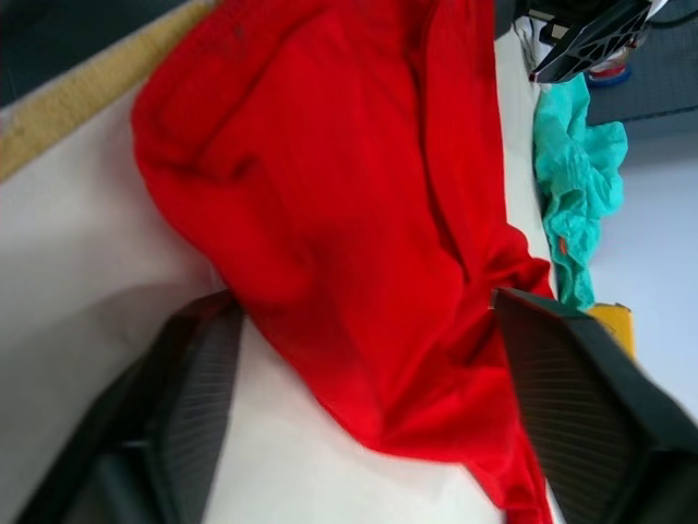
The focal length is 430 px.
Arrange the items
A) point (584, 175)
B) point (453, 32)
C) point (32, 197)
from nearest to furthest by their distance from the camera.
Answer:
point (32, 197), point (453, 32), point (584, 175)

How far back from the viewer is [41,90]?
72 mm

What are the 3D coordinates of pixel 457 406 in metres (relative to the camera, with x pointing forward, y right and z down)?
(0.167, 0.043, 0.059)

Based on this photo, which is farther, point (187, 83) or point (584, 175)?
point (584, 175)

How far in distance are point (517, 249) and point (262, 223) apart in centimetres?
21.3

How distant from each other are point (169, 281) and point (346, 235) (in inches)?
1.82

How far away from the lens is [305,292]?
102 mm

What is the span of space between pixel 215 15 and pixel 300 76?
22mm

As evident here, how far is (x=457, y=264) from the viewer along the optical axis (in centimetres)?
17.9

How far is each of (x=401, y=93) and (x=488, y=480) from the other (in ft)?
0.714

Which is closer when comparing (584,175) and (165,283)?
(165,283)

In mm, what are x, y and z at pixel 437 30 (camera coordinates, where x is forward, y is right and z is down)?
(176, 37, -93)

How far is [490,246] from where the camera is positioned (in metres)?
0.234

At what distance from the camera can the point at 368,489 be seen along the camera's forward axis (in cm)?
14.9

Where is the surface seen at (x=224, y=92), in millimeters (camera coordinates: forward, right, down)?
(86, -25, -33)

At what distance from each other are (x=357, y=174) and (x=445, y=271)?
0.067 m

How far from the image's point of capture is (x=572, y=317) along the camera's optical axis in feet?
0.247

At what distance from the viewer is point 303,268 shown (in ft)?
0.331

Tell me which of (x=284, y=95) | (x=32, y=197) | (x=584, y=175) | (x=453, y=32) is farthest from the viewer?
(x=584, y=175)

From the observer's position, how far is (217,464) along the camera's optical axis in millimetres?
79

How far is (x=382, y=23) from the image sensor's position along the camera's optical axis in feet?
0.507

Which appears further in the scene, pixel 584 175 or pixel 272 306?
pixel 584 175
